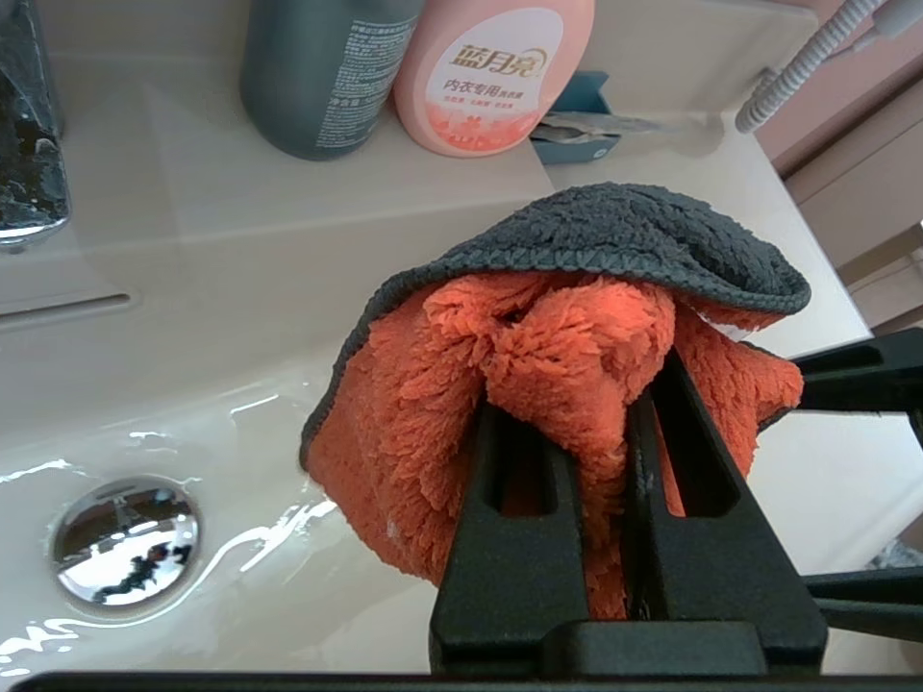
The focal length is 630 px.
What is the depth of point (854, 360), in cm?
19.2
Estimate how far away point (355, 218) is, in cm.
37.6
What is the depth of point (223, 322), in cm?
38.4
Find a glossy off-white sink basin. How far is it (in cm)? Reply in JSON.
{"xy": [200, 318], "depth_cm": 37.2}
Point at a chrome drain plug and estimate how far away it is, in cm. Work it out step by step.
Pixel: (125, 540)
Edges: (120, 482), (131, 605)
Size in the image = √((131 - 120)² + (605 - 482)²) = 123 px
Actual size ≈ 7.2 cm
Depth = focal length · actual size / size in the image = 630 · 7.2 / 123 = 36.9 cm
